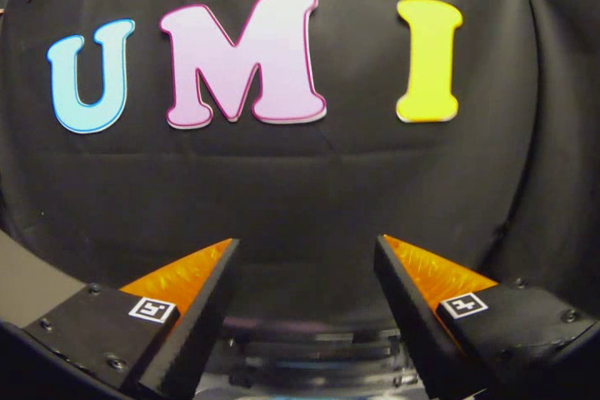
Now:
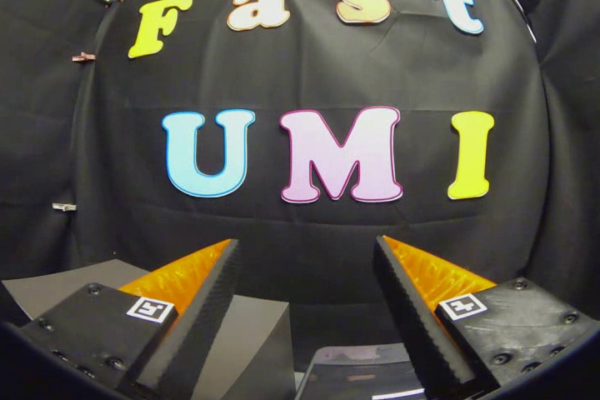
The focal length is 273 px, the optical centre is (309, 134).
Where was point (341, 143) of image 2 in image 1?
[235, 41]
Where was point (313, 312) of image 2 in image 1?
hidden
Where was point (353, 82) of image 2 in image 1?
out of view
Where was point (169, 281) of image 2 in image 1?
on the gripper
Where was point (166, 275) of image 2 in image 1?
on the gripper
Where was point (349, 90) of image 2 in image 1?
out of view
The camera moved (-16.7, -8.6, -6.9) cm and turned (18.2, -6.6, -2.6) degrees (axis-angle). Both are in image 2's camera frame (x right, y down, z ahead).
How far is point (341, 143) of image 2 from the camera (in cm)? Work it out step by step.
Same point in image 1: (235, 41)
Lens distortion: too large to triangulate
Depth by eye ≈ 68.0 cm
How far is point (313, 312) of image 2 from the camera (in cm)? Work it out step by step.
Same point in image 1: hidden, so can't triangulate
Depth by eye ≈ 60.6 cm
